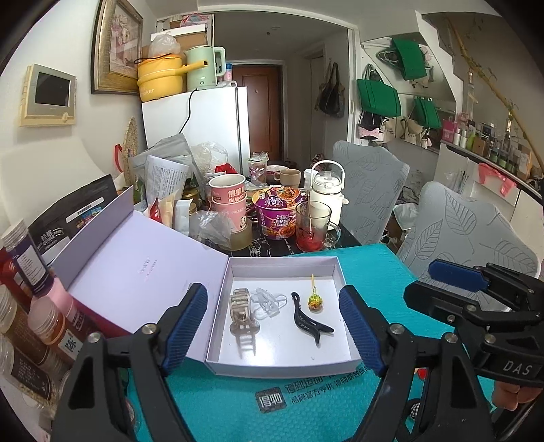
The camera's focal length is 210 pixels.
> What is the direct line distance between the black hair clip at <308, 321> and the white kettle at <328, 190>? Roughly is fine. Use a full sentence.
The straight-line distance between the black hair clip at <308, 321> and the white kettle at <328, 190> is 34 centimetres.
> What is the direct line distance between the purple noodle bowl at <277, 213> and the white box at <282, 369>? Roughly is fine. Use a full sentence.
The straight-line distance between the purple noodle bowl at <277, 213> and the white box at <282, 369> is 36 centimetres.
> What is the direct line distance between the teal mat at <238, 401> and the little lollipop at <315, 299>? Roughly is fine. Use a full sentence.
The straight-line distance between the teal mat at <238, 401> and the little lollipop at <315, 299> is 22 centimetres.
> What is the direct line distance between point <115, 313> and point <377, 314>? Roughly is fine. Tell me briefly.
The straight-line distance between point <115, 313> and point <377, 314> is 29 centimetres.
